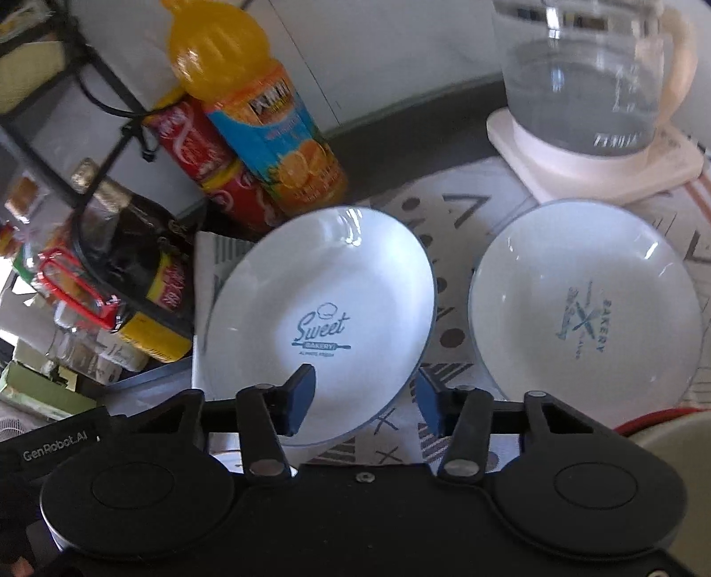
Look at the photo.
farther from lens, point (x=567, y=211) or point (x=280, y=284) ... Point (x=280, y=284).
point (x=509, y=100) range from camera ... 237 millimeters.
point (x=602, y=380) depth value ... 174 millimeters.
point (x=605, y=296) camera depth ... 197 millimeters.
lens-to-point (x=112, y=221) distance ... 226 millimeters.
depth reading for point (x=489, y=238) ... 256 millimeters.
